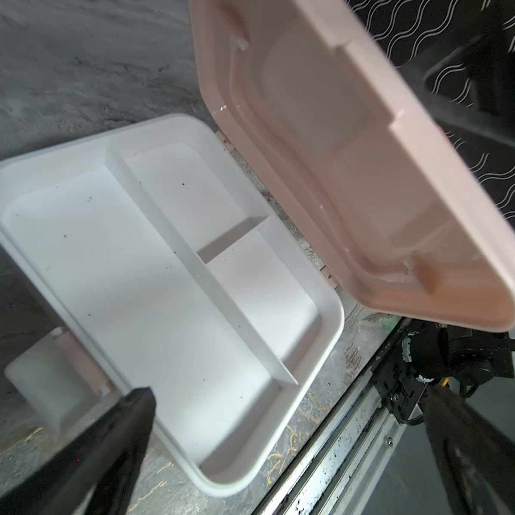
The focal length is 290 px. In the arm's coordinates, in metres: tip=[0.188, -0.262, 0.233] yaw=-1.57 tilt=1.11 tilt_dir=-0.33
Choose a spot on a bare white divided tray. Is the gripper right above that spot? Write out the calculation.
Bare white divided tray: at (128, 217)
Spot straight below the gripper: (189, 417)
Offset right in the picture: about -0.065 m
Offset up in the picture: about 0.114 m
Picture right, in the arm's axes = (cos(yaw), sin(yaw)) = (cos(-1.57), sin(-1.57)) = (0.001, -1.000)
Picture up, in the arm's axes = (-sin(yaw), cos(yaw)) = (1.000, 0.001)
Move = offset right * picture right + offset up * picture up = -0.065 * (0.001, -1.000) + 0.114 * (1.000, 0.001) = (0.114, 0.065) m
Target = tip + move = (0.188, -0.262) + (0.114, 0.065) = (0.302, -0.197) m
Length of the move = sqrt(0.114^2 + 0.065^2) = 0.131 m
Lined up (within 0.02 m)? 0.131 >= 0.02, so no
